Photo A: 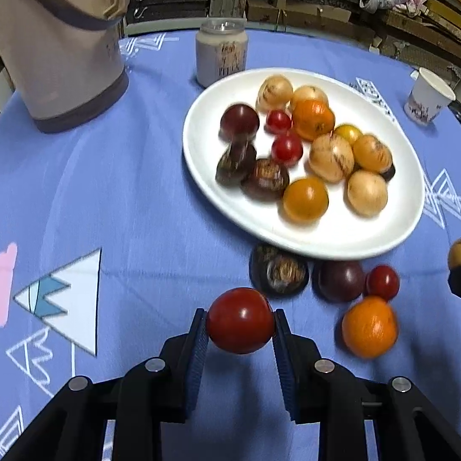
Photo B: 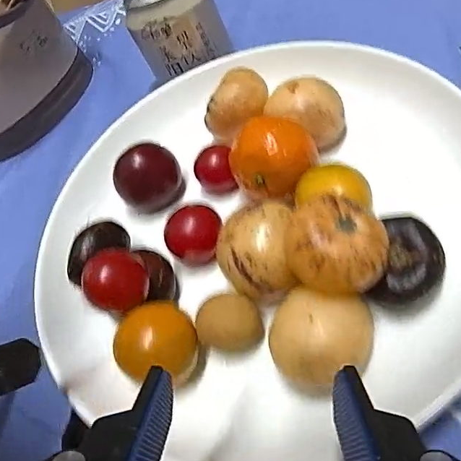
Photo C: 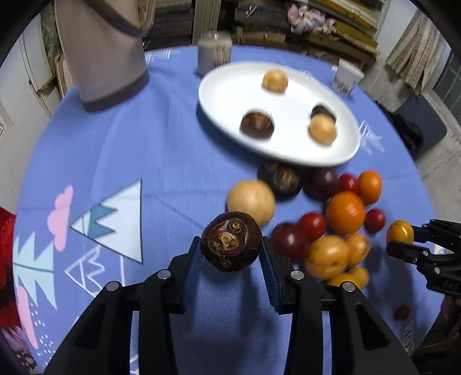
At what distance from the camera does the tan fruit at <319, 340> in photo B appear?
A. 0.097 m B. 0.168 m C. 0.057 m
B.
